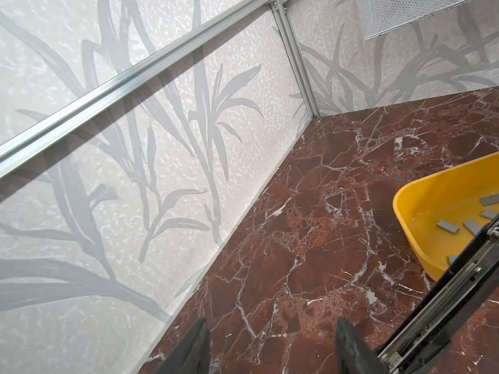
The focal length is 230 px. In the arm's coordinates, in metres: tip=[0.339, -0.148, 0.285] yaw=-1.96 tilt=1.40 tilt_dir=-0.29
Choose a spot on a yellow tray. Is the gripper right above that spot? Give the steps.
Yellow tray: at (404, 199)
Going straight down, the gripper lands: below the image
Error right in the image ≈ 0.138 m
Error up in the image ≈ 0.257 m
Image right, in the arm's axes = (cos(yaw), sin(yaw)) = (cos(-1.96), sin(-1.96)) = (-0.379, -0.925)
Image up, in the arm's axes = (-sin(yaw), cos(yaw)) = (0.925, -0.379)
Move = error right * image right + error up * image up = 0.138 * (-0.379, -0.925) + 0.257 * (0.925, -0.379) = (0.185, -0.225) m
New position = tip + move = (0.339, -0.148) + (0.185, -0.225) = (0.524, -0.373) m
Length of the move = sqrt(0.185^2 + (-0.225)^2) = 0.291 m
Lined up (within 0.02 m)? 0.291 >= 0.02, so no
